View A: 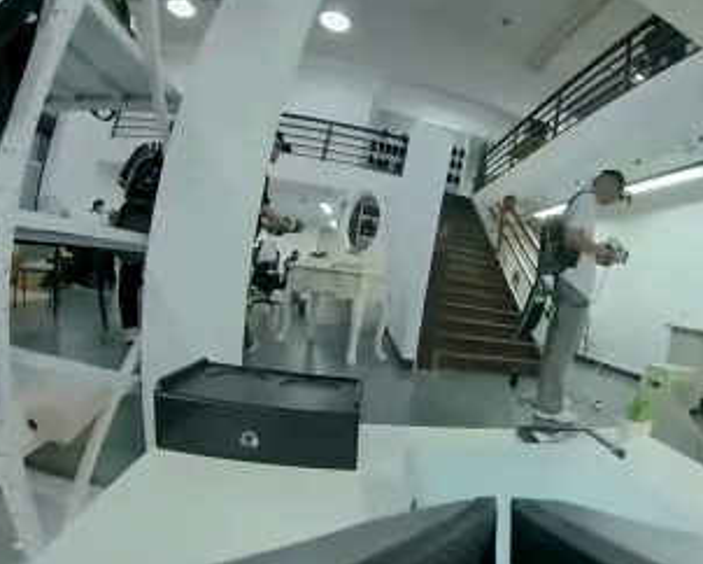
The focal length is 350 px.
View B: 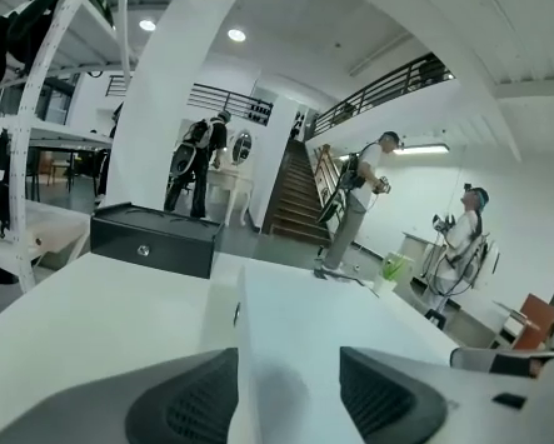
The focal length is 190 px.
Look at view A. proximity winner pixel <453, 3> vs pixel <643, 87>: pixel <643, 87>
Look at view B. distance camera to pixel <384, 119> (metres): 2.95
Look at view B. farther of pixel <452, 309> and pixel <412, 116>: pixel <412, 116>
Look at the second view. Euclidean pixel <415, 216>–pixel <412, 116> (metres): 1.73
